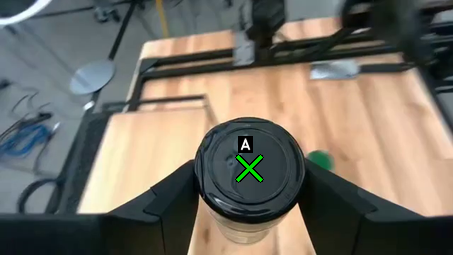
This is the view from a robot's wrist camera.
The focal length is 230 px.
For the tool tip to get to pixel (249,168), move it zero centimetres to the left, one centimetre up and two centimetres back.
